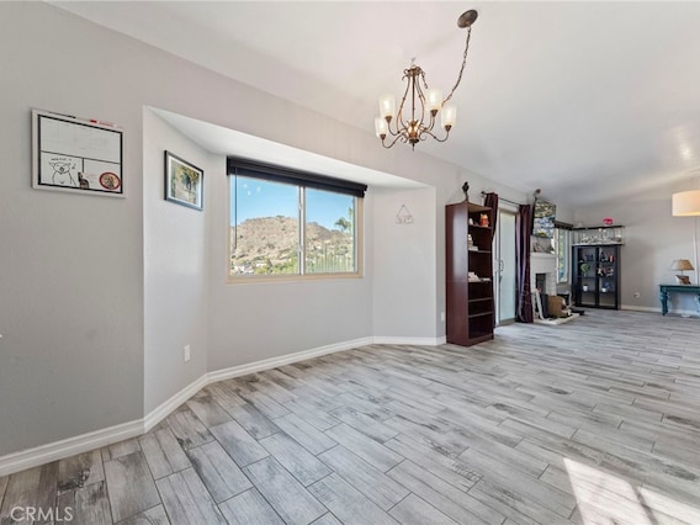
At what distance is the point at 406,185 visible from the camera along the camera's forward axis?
4268mm

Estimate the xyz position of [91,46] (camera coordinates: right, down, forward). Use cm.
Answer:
(-160, -133, 182)

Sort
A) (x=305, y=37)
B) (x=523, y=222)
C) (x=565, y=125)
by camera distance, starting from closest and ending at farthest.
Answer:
(x=305, y=37) → (x=565, y=125) → (x=523, y=222)

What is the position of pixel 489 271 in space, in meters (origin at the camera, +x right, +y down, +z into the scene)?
(2.18, 0.15, 4.96)

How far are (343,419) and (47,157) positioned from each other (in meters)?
2.52

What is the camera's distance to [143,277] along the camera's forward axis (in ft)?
6.64

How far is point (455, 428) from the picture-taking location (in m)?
2.19

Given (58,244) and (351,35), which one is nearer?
(58,244)

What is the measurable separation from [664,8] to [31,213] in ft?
15.0

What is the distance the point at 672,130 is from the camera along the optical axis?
176 inches

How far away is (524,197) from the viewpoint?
6.43 meters

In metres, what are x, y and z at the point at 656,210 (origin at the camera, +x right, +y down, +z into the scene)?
(7.24, -1.24, 7.68)

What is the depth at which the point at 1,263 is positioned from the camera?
62.1 inches

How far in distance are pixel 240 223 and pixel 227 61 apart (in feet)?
4.90

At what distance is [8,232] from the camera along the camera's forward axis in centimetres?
159

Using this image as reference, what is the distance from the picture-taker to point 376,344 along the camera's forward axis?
4.36m

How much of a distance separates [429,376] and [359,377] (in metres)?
0.72

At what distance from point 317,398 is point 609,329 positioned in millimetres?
5686

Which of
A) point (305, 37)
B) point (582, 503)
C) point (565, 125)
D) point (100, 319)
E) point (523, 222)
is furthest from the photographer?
point (523, 222)

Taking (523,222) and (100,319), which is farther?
(523,222)

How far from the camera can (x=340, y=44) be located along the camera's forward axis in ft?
7.55

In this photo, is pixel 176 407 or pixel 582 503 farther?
pixel 176 407

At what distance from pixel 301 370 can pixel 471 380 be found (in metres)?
1.74
